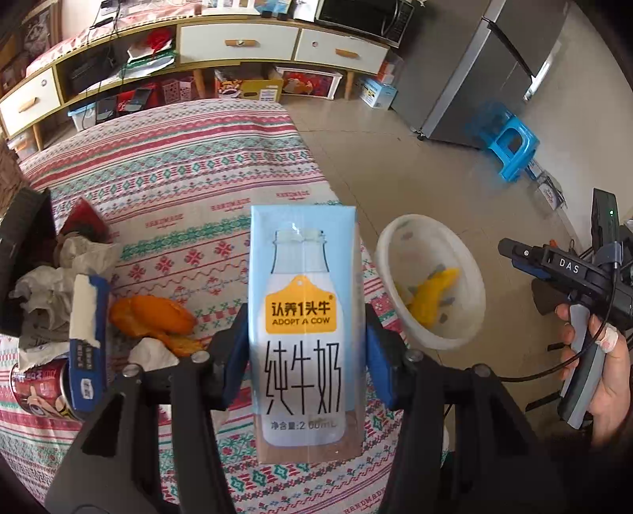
Q1. Which is more close to camera, the wrapper at pixel (431, 293) or the patterned tablecloth at pixel (190, 166)?
A1. patterned tablecloth

Q2. Could you work out the distance between the wrapper at pixel (431, 293) and the light-blue milk carton at pixel (305, 316)? Use cm. Number only.
A2. 34.1

Q3. Depth-wise, the light-blue milk carton at pixel (305, 316) or the point at (122, 346): which comes first?
A3. light-blue milk carton at pixel (305, 316)

